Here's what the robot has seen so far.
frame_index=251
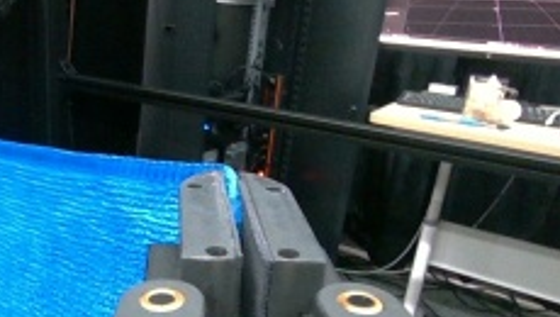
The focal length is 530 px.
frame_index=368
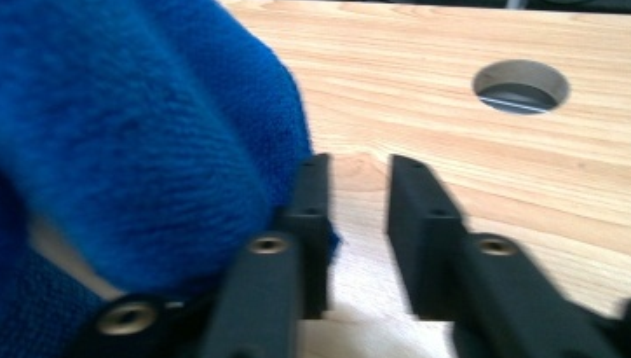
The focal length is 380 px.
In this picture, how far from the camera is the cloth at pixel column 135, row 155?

Seen from the camera, the cloth at pixel column 135, row 155 lies at a depth of 7.8 cm.

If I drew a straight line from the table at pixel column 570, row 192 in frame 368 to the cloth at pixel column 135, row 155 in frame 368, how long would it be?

A straight line from the table at pixel column 570, row 192 in frame 368 to the cloth at pixel column 135, row 155 in frame 368 would be 16.9 cm long.

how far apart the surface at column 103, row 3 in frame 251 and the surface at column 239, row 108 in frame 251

The segment joining the surface at column 103, row 3 in frame 251 and the surface at column 239, row 108 in frame 251 has a length of 68.6 cm.

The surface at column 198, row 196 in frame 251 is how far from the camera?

The distance from the camera to the surface at column 198, row 196 in frame 251 is 9.8 cm.

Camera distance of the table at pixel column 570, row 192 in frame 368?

The table at pixel column 570, row 192 in frame 368 is at a depth of 16.0 cm.

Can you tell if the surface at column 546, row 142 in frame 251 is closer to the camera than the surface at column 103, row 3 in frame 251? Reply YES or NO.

YES.

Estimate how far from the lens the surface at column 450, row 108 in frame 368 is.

The surface at column 450, row 108 in frame 368 has a depth from the camera of 20.8 cm.

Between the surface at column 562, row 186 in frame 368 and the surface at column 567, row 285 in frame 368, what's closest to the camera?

For the surface at column 562, row 186 in frame 368 versus the surface at column 567, row 285 in frame 368, closer to the camera is the surface at column 567, row 285 in frame 368.

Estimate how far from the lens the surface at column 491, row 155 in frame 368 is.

The picture puts the surface at column 491, row 155 in frame 368 at a depth of 18.1 cm.

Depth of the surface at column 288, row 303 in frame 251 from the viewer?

The z-distance from the camera to the surface at column 288, row 303 in frame 251 is 7.8 cm.

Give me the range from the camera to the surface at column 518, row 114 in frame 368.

The z-distance from the camera to the surface at column 518, row 114 in frame 368 is 19.7 cm.

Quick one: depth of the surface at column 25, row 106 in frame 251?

From where the picture was taken, the surface at column 25, row 106 in frame 251 is about 149.2 cm away.

